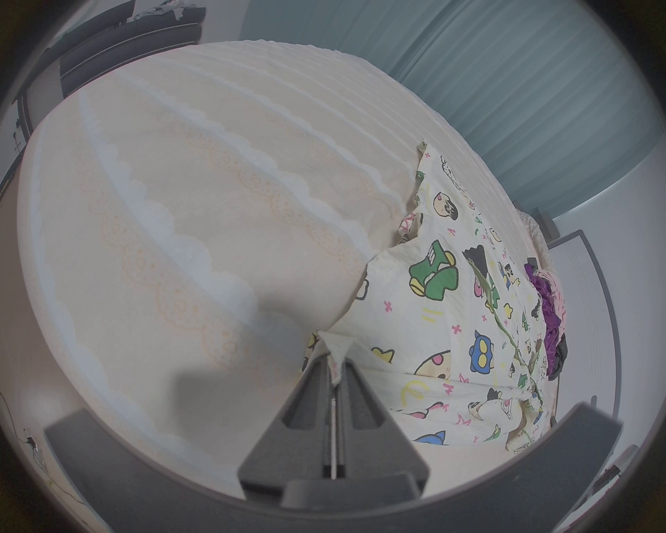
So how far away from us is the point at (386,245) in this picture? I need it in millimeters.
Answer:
roughly 130 mm
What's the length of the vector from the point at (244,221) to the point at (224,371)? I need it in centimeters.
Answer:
roughly 7 cm
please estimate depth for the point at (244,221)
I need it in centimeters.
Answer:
roughly 9 cm
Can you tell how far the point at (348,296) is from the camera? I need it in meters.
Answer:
roughly 0.10 m
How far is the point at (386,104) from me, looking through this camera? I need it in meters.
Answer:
roughly 0.31 m
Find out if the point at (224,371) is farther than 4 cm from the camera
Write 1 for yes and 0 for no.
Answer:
1
